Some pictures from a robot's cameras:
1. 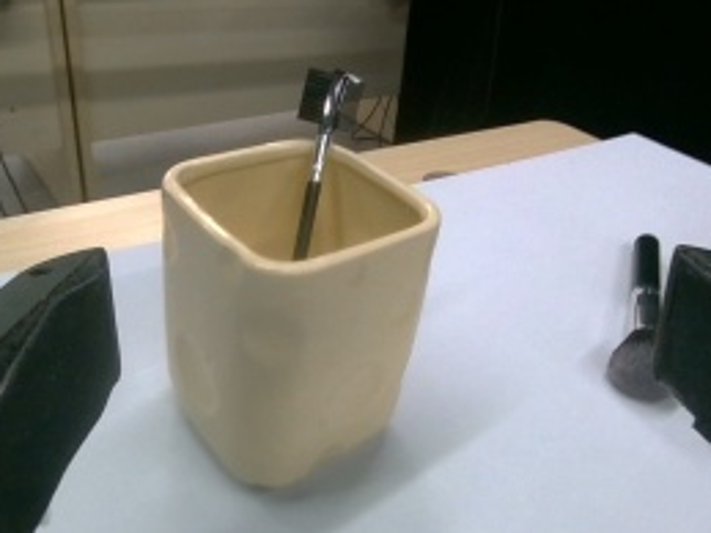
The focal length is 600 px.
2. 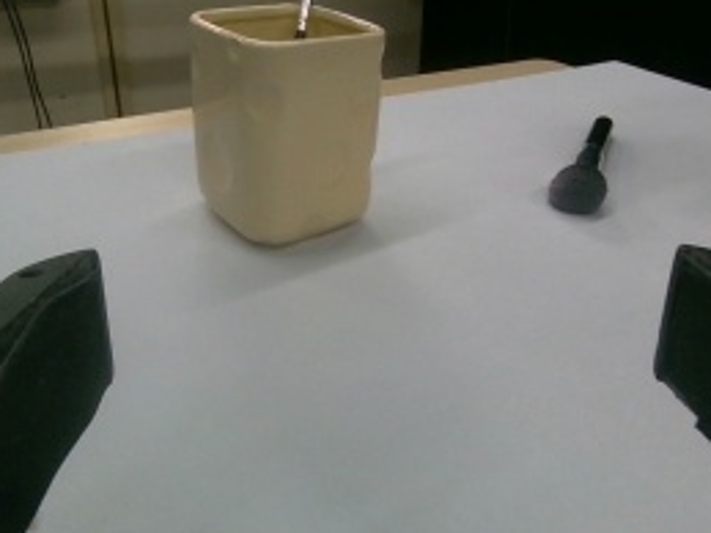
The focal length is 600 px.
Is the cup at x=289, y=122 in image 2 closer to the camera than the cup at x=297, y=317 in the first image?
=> no
